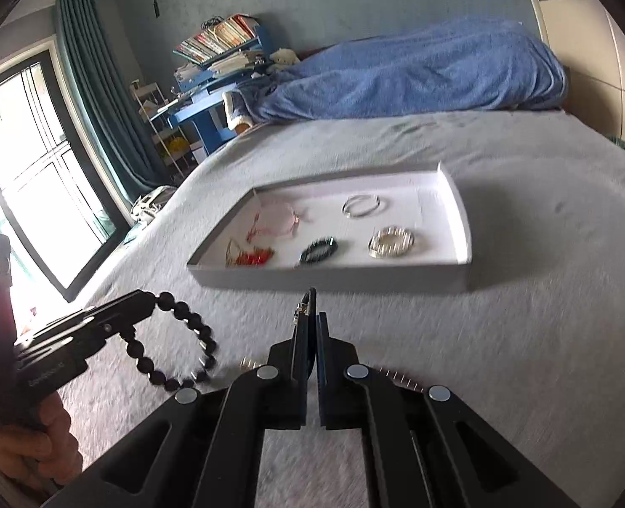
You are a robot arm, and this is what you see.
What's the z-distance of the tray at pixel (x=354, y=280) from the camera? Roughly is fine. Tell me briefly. Roughly 21 cm from the viewpoint.
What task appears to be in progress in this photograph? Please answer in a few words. Handling and sorting bracelets
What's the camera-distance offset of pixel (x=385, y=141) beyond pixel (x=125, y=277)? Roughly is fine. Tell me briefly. Around 12 cm, I think.
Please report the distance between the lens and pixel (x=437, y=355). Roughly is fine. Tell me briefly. It's 16 cm away.
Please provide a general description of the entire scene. A bed with a grey cover holds a shallow white box containing several bracelets, while a hand-held gripper on the left holds a loop of black beads. Black gripper jaws occupy the foreground. A folded blue cloth lies at the far side of the bed, and a blue desk with books, a teal curtain and a bright glazed door are visible in the background.
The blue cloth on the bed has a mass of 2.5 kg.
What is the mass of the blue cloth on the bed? 2.5 kg
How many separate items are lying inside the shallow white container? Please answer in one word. Five
